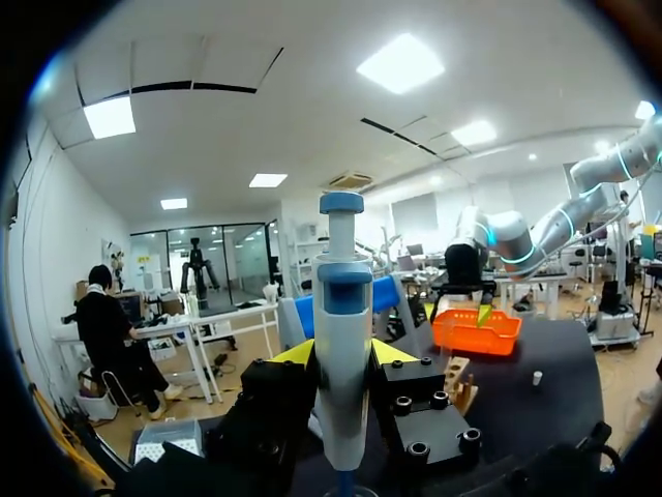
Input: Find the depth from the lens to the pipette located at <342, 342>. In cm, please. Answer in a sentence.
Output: Looking through the camera, the pipette located at <342, 342> is about 7.5 centimeters away.
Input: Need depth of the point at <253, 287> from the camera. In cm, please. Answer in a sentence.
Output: The point at <253, 287> is at a depth of 566.9 centimeters.
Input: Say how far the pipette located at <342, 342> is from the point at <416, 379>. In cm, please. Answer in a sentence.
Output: As the crow flies, the pipette located at <342, 342> to the point at <416, 379> is 2.9 centimeters.
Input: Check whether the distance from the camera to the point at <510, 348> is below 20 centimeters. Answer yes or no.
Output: no
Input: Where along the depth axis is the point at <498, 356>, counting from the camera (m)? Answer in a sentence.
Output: From the lens, the point at <498, 356> is about 0.455 meters away.
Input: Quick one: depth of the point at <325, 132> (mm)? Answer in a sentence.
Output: Along the camera's viewing axis, the point at <325, 132> is 2407 millimeters out.
